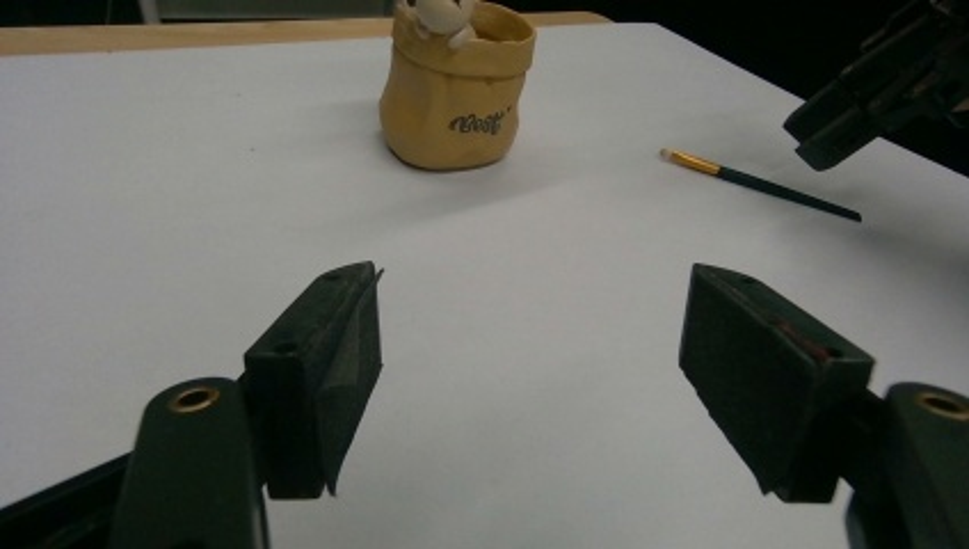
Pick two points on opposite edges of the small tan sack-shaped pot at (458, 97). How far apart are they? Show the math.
Real size ≈ 7.4 cm
Edge pixels: (389, 74), (520, 96)
Size in pixels = √((520 − 389)² + (96 − 74)²) = 133 px
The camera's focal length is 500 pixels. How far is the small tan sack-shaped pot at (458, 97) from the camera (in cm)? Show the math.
Distance = focal length × real size / size in pixels = 500 × 7.4 / 133 = 27.8 cm
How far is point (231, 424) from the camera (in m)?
0.060
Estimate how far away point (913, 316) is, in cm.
28.7
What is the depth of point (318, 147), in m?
0.294
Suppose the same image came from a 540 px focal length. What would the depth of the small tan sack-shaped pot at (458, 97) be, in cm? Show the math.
Distance = focal length × real size / size in pixels = 540 × 7.4 / 133 = 30.0 cm
